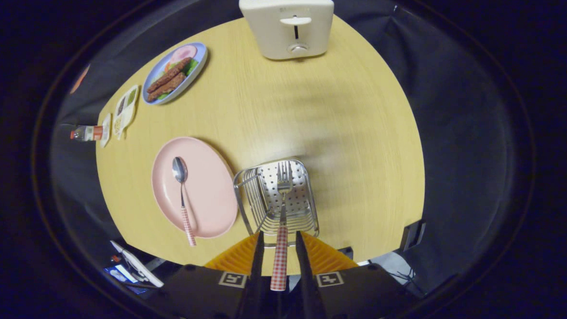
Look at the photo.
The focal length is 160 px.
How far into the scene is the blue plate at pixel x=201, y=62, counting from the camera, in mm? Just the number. 217
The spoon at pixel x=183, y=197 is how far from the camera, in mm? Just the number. 247
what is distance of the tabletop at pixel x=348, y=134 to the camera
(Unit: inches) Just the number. 8.9
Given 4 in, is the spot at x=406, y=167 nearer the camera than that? no
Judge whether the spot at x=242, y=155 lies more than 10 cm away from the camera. yes
